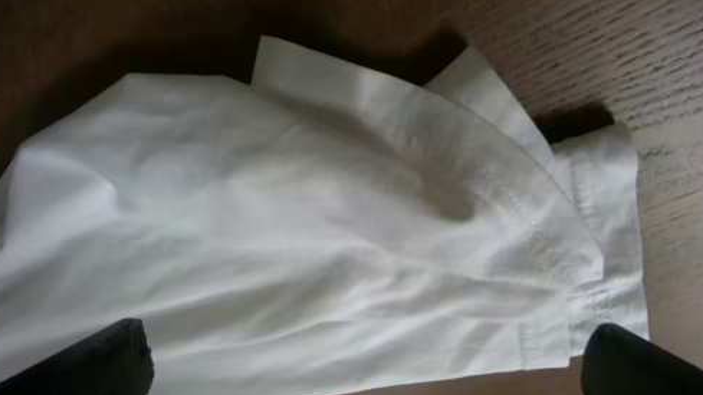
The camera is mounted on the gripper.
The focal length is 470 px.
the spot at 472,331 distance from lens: 9 inches
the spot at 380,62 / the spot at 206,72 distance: 2 inches
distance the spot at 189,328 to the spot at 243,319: 1 inch
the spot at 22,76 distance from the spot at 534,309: 9 inches
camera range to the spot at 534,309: 8 inches
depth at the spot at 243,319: 8 inches
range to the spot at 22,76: 7 inches
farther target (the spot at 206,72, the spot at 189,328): the spot at 189,328
